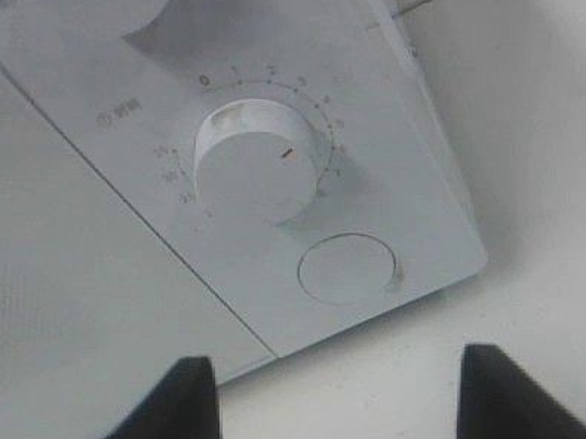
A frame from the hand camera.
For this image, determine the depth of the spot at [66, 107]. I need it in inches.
Somewhere near 8.7 inches.
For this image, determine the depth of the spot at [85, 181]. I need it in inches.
Somewhere near 9.4 inches.
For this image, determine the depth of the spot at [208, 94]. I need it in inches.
Somewhere near 8.6 inches.
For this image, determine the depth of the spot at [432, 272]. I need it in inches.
Somewhere near 10.7 inches.
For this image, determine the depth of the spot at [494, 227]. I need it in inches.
Somewhere near 12.4 inches.
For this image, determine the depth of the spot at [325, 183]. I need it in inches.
Somewhere near 9.5 inches.
